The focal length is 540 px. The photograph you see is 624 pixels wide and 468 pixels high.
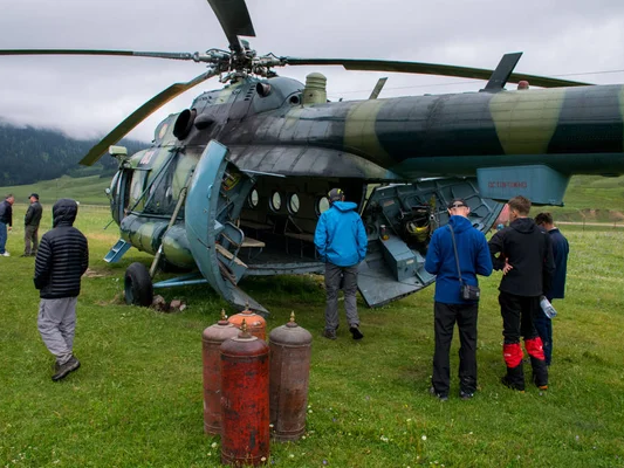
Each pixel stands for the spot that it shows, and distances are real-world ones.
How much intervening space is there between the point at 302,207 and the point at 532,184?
15.5 feet

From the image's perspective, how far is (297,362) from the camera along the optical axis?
433 cm

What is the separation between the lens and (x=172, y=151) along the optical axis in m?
10.2

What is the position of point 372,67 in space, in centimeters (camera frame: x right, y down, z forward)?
(96, -264, 861)

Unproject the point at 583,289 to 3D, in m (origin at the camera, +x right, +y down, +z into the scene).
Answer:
(6.19, 1.27, 12.33)

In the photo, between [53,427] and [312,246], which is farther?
[312,246]

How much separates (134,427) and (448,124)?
512 cm

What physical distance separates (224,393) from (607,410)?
12.3 ft

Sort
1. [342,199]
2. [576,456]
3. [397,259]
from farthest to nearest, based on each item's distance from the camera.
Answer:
[397,259], [342,199], [576,456]

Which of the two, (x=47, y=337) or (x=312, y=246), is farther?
(x=312, y=246)

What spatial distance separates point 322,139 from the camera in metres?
8.34

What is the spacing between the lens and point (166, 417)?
4.70 metres

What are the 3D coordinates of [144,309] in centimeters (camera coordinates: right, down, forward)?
(-260, 117, 848)

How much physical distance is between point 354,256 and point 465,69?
3.25 metres

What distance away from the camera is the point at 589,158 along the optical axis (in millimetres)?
6178

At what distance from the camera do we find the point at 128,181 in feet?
38.7

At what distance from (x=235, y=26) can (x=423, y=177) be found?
13.1 ft

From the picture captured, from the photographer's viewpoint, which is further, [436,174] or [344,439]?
[436,174]

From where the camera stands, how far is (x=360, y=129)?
7953 millimetres

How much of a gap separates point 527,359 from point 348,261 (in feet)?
8.43

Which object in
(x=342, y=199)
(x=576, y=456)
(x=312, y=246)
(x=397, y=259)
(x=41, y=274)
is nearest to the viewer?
(x=576, y=456)

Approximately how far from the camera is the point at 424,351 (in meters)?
7.03

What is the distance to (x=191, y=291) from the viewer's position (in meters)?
9.78
